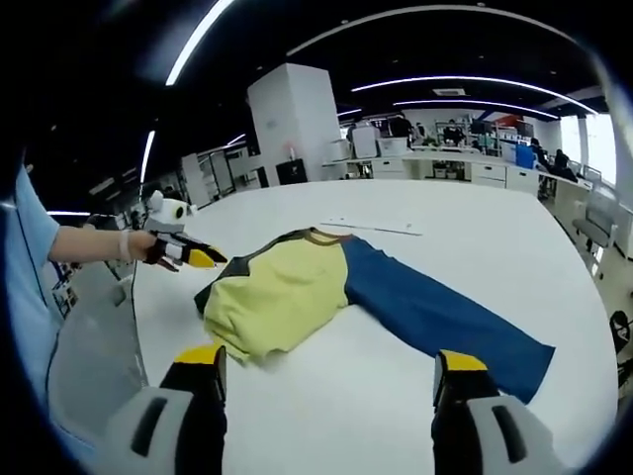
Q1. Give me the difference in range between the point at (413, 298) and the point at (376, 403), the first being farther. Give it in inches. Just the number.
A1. 4.3

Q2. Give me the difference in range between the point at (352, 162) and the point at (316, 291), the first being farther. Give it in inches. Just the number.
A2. 84.5

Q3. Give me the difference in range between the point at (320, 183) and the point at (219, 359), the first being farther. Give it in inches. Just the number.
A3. 45.2

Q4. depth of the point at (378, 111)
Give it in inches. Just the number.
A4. 201.4

